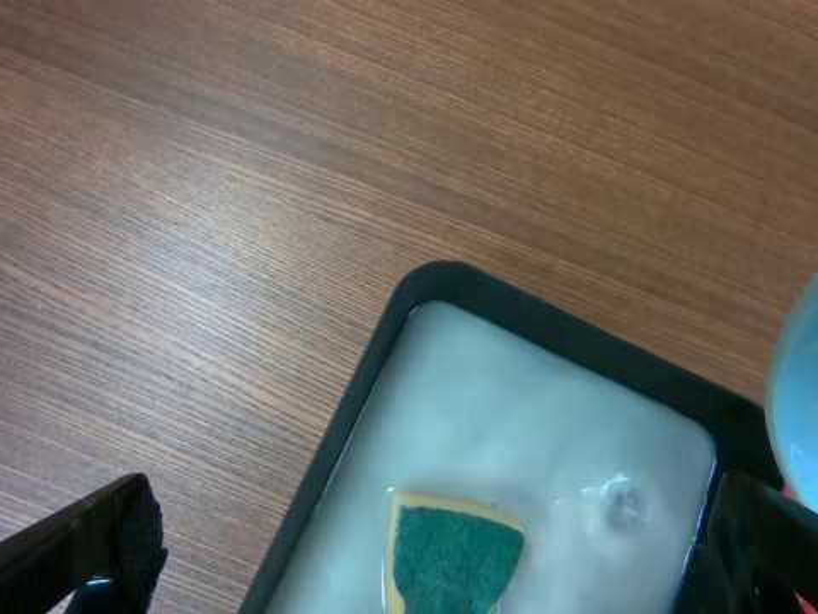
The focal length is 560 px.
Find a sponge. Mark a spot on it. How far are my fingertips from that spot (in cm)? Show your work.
Where the fingertips would meet: at (431, 504), depth ≈ 9.5 cm
Sponge: at (457, 538), depth ≈ 22.3 cm
Ahead = object depth - fingertip depth = 22.3 - 9.5 = 12.8 cm
Right of the fingertips ≈ 0.9 cm
Down from the fingertips ≈ 5.9 cm
Total distance = sqrt(ahead^2 + right^2 + down^2) = sqrt(12.8^2 + 0.9^2 + 5.9^2) = 14.1 cm
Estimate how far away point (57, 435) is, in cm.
24.7
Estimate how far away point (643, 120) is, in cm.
32.2
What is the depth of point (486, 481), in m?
0.259
